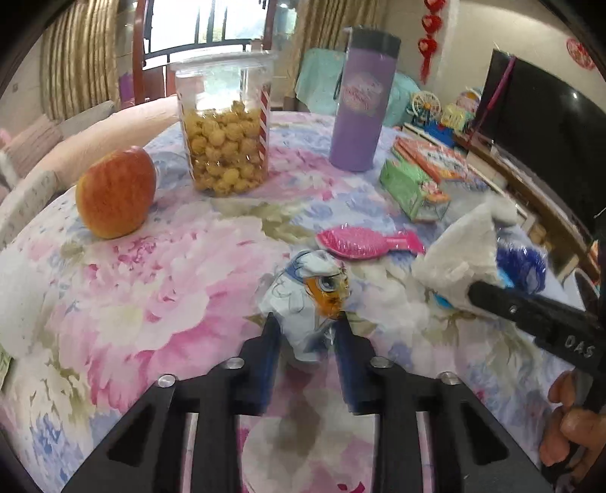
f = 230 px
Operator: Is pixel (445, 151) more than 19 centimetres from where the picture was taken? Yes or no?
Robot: Yes
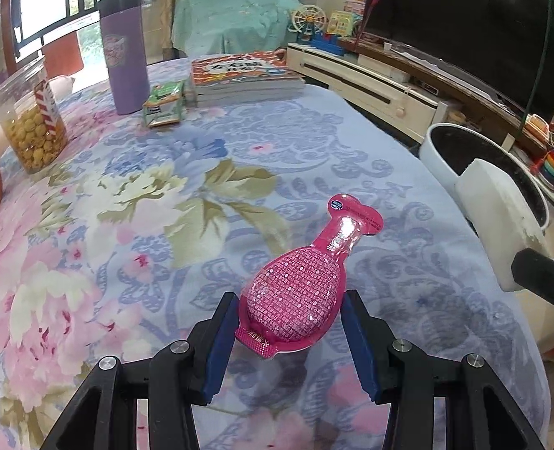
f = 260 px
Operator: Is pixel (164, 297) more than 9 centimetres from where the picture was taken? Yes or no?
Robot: Yes
